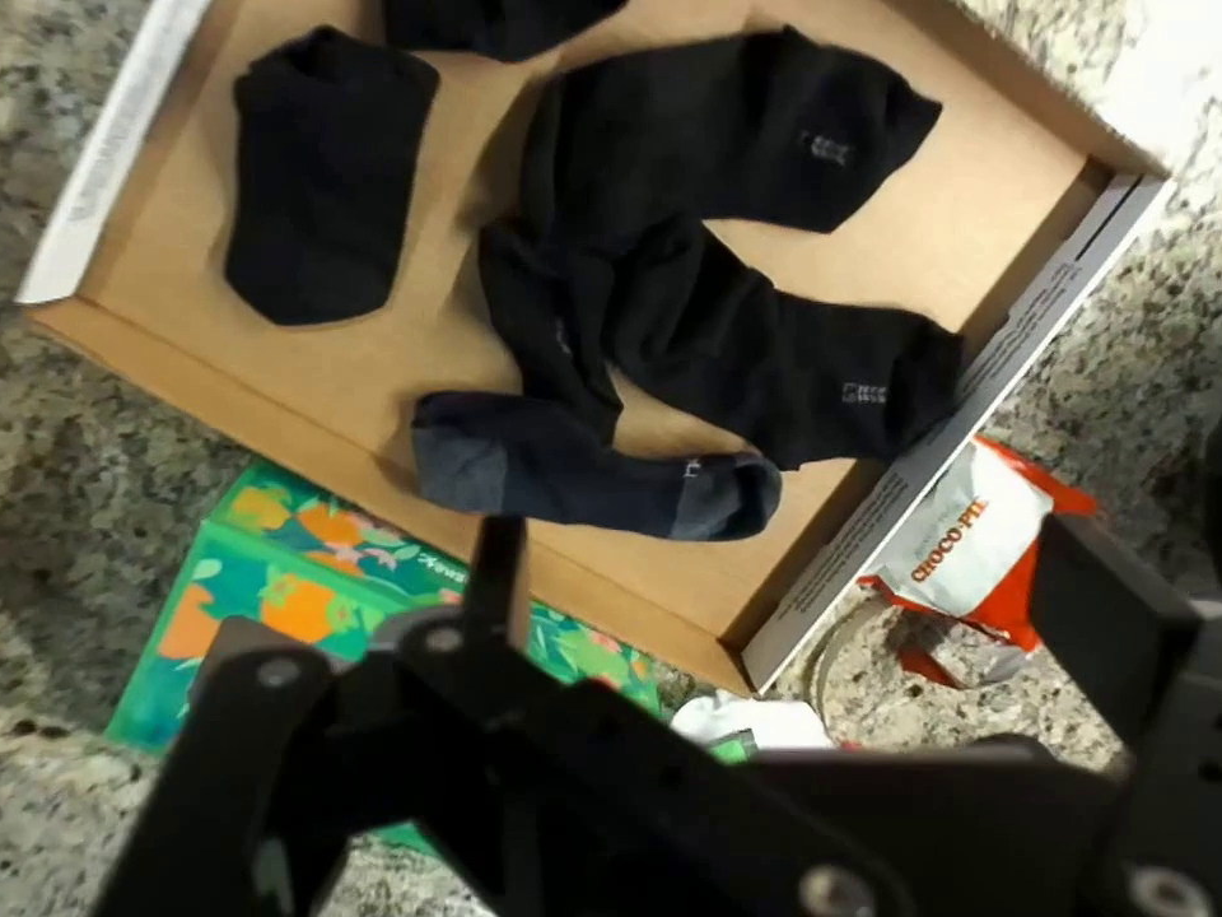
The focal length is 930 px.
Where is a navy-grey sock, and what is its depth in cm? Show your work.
Location: (595, 464)
Opposite edges: (413, 444), (780, 491)
Apparent size = √((780 - 413)² + (491 - 444)²) = 370 px
Actual size ≈ 18.7 cm
Distance = focal length × actual size / apparent size = 930 × 18.7 / 370 = 47.0 cm
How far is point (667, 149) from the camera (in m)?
0.422
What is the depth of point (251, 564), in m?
0.399
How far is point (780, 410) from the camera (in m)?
0.476
